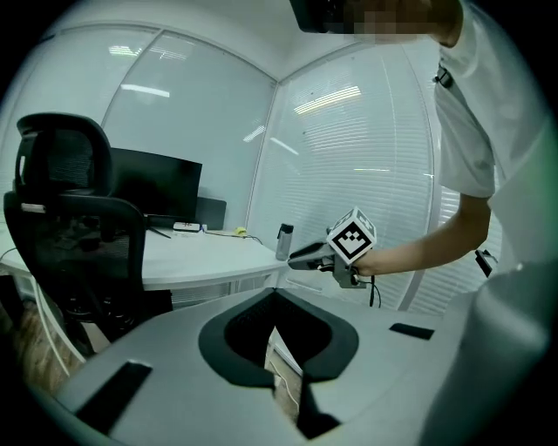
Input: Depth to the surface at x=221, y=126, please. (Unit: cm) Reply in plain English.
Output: As far as I can tell, the surface at x=221, y=126 is 86 centimetres from the camera.
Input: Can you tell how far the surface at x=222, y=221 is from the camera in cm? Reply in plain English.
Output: The camera depth at the surface at x=222, y=221 is 101 centimetres.
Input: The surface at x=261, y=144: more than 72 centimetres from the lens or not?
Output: Yep.
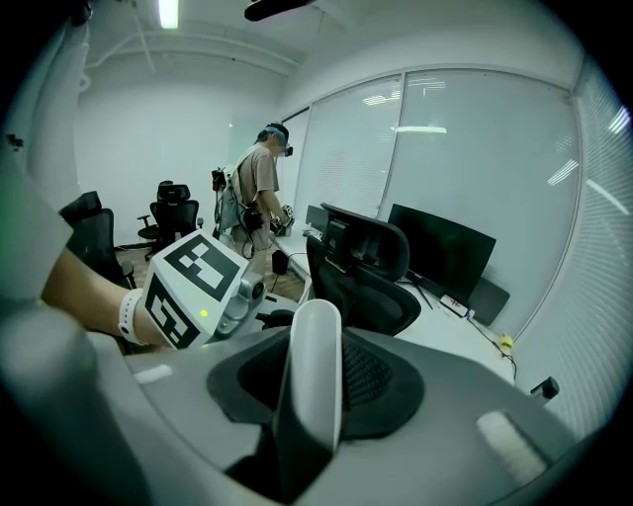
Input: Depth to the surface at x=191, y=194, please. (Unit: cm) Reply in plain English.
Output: As far as I can tell, the surface at x=191, y=194 is 203 centimetres from the camera.
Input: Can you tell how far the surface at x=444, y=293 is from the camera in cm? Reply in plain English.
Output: The camera depth at the surface at x=444, y=293 is 72 centimetres.
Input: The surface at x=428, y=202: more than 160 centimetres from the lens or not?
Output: Nope.
